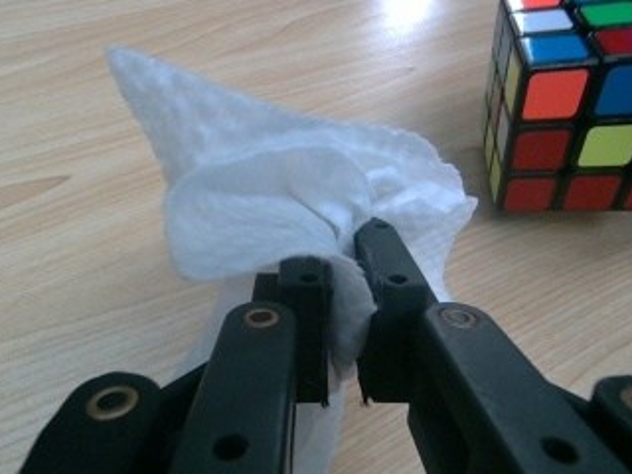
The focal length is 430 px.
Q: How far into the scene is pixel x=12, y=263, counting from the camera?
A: 13.8 cm.
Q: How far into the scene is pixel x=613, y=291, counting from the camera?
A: 16.2 cm.
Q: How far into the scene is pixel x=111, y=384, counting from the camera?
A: 5.8 cm.
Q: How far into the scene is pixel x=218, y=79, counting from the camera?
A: 20.7 cm.
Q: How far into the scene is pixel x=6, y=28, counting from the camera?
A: 21.1 cm.
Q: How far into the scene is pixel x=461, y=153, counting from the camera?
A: 19.6 cm.
